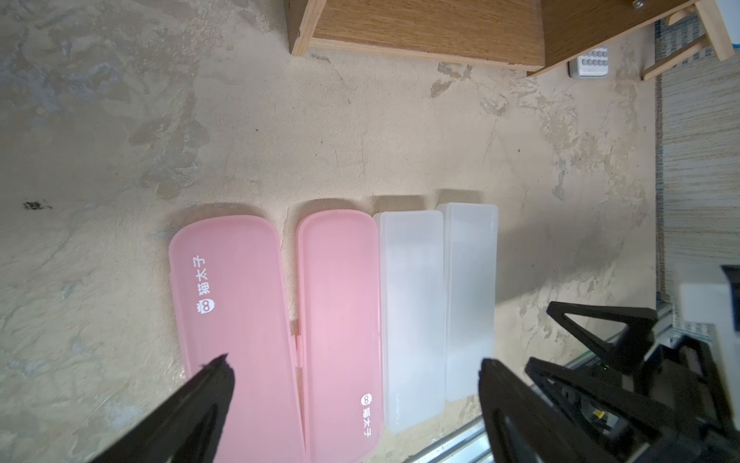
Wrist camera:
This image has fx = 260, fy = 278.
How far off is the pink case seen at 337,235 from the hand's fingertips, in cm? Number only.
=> 13.7
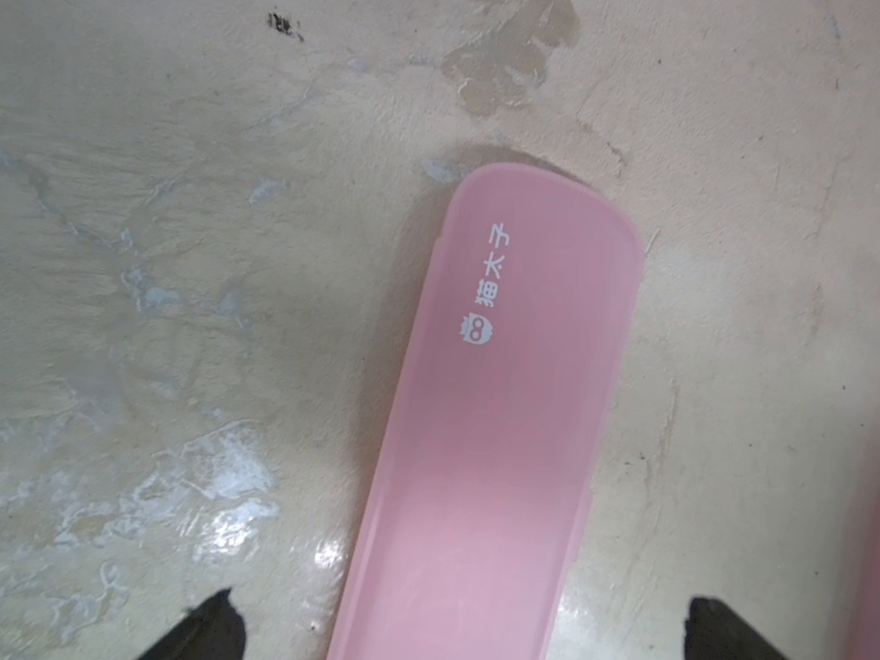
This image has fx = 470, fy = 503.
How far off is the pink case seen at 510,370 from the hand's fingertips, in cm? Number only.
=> 7.9
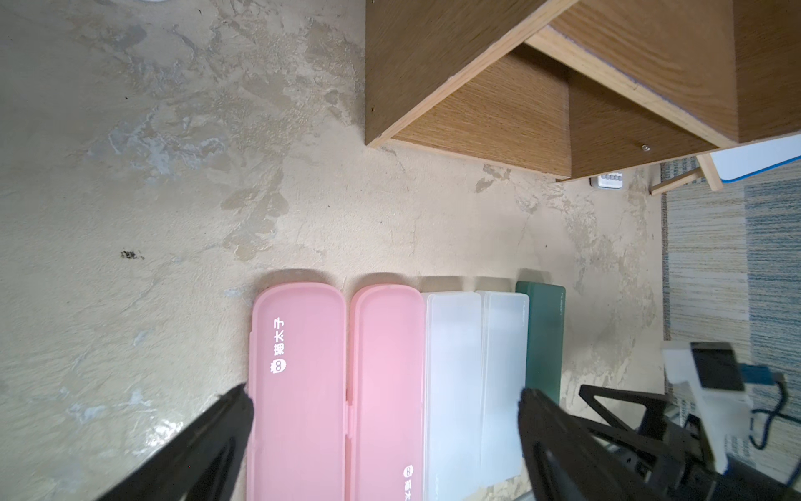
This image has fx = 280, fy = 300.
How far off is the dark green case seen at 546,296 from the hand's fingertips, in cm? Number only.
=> 33.9
